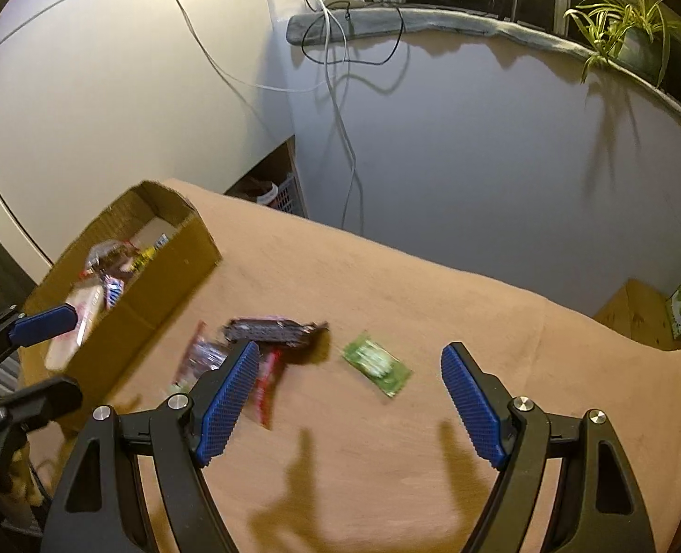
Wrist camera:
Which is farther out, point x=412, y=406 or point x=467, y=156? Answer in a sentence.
Seen from the camera, of point x=412, y=406 and point x=467, y=156 the further one is point x=467, y=156.
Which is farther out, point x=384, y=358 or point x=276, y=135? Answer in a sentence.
Seen from the camera, of point x=384, y=358 and point x=276, y=135 the further one is point x=276, y=135.
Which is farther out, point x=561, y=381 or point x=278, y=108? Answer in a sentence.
Seen from the camera, of point x=561, y=381 and point x=278, y=108 the further one is point x=278, y=108.
